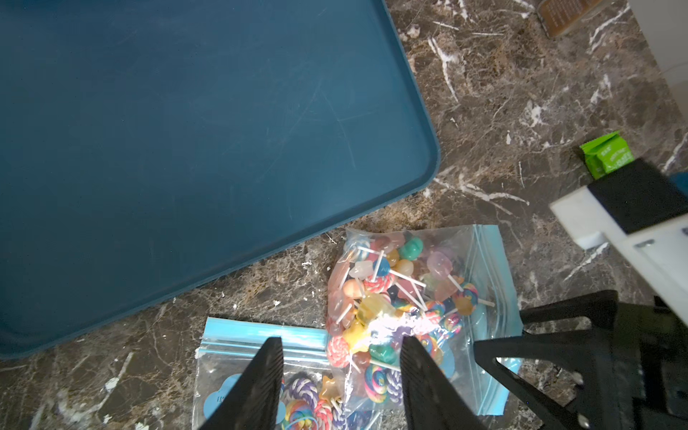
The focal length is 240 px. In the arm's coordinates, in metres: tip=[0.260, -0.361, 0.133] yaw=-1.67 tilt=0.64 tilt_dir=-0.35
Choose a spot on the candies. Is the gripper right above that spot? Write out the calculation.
Candies: at (390, 290)
Going straight down, the gripper lands at: (315, 297)
Gap right in the picture ≈ 0.058 m
Gap up in the picture ≈ 0.008 m
Picture right, in the arm's axes = (cos(yaw), sin(yaw)) = (cos(-1.67), sin(-1.67)) = (-0.099, -0.995)
Picture up, in the arm's axes = (-sin(yaw), cos(yaw)) = (0.995, -0.099)
Move = gap right × picture right + gap up × picture up = 0.058 × (-0.099, -0.995) + 0.008 × (0.995, -0.099) = (0.002, -0.059) m
Goal = tip + move = (0.260, -0.361) + (0.002, -0.059) = (0.262, -0.420) m
Distance to move = √(0.002² + (-0.059)²) = 0.059 m
Lined up (within 0.02 m)? 0.059 ≥ 0.02, so no
